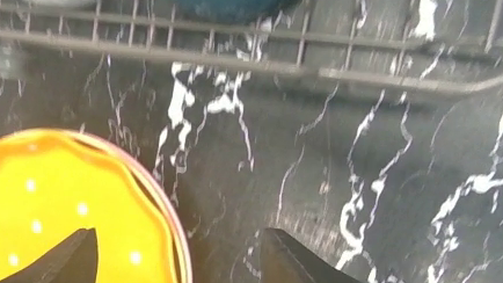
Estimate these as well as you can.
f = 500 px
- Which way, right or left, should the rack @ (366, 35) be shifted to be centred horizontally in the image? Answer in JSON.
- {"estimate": "left"}
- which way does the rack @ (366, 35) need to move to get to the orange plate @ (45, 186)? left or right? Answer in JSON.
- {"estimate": "left"}
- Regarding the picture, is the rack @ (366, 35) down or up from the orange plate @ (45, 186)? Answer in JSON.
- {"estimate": "up"}
